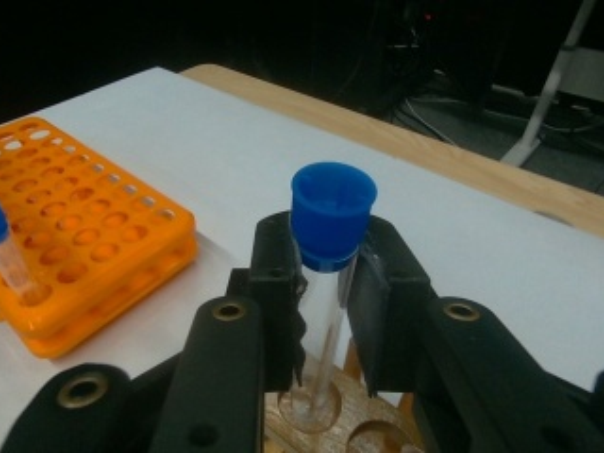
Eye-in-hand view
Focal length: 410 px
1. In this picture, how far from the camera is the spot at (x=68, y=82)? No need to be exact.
I'd estimate 111cm.
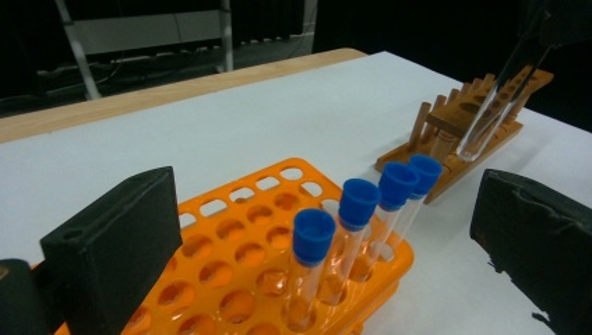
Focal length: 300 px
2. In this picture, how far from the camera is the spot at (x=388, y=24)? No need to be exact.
I'd estimate 117cm.
